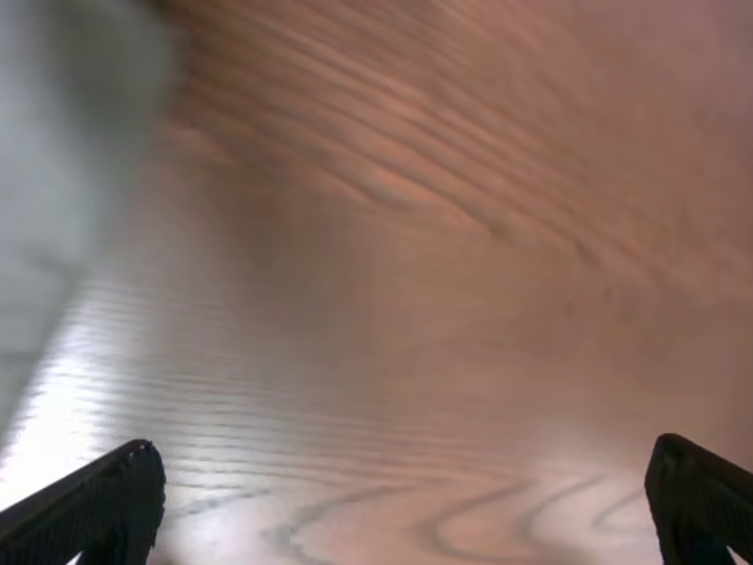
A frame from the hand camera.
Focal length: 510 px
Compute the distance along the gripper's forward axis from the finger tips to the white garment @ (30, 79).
Approx. 6 in.

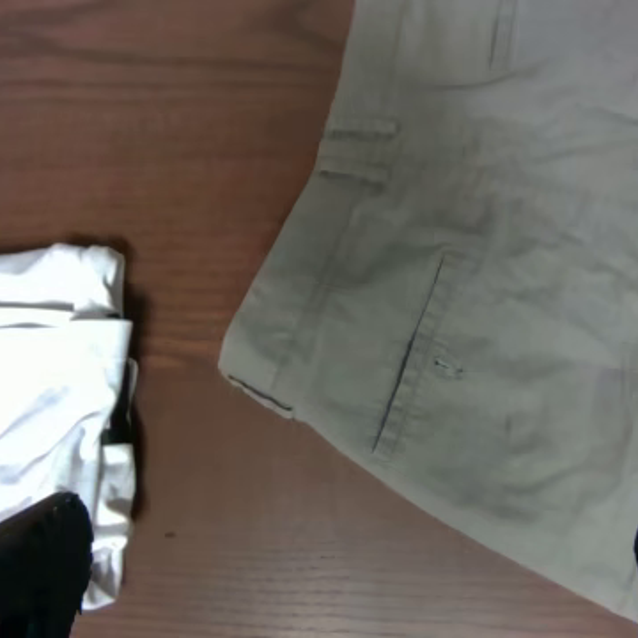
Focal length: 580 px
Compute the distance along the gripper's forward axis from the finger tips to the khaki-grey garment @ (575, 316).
Approx. 10 in.

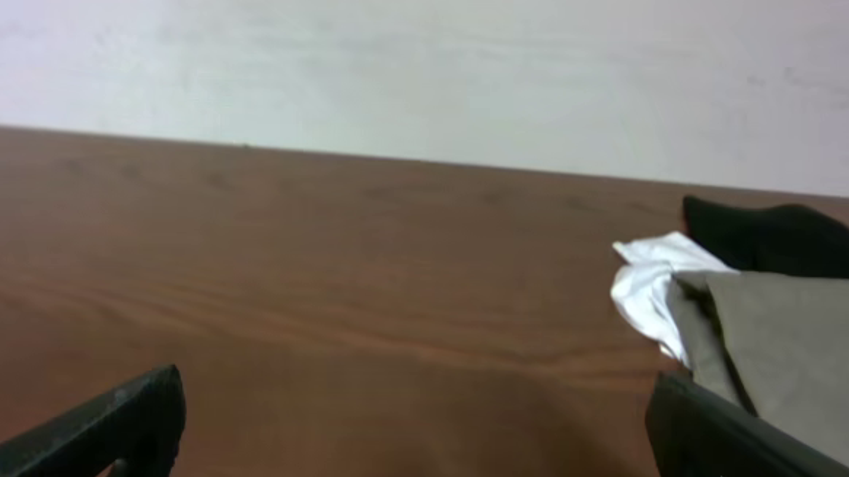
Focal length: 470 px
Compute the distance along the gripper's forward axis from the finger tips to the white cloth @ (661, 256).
Approx. 12 in.

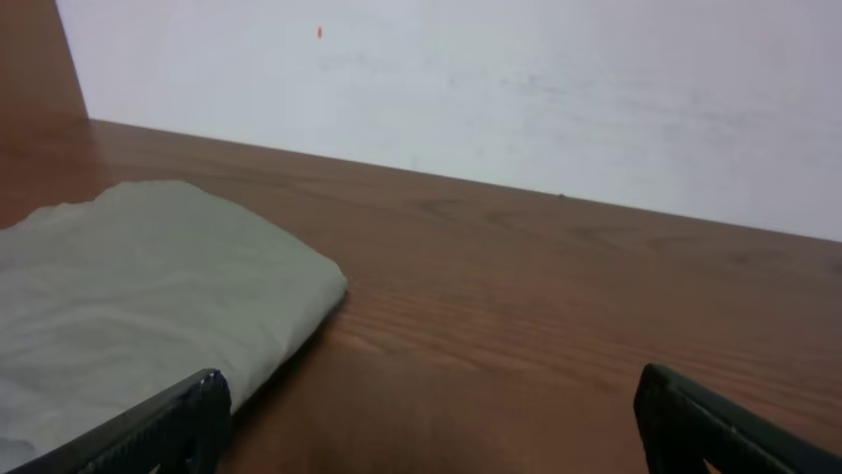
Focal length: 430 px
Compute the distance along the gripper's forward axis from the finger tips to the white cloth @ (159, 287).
Approx. 6 in.

